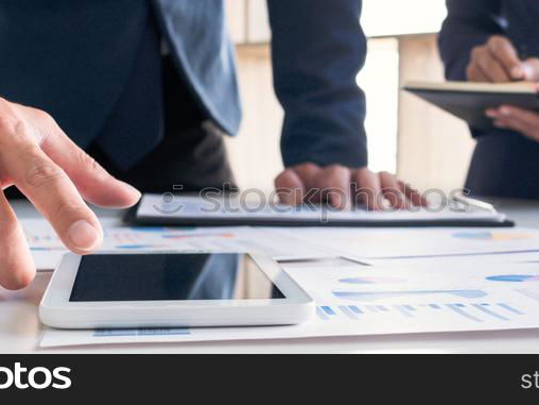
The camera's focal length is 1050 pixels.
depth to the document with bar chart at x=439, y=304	44 centimeters.
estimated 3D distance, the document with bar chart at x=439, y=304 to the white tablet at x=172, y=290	11 centimeters.
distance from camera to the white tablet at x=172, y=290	42 centimeters.
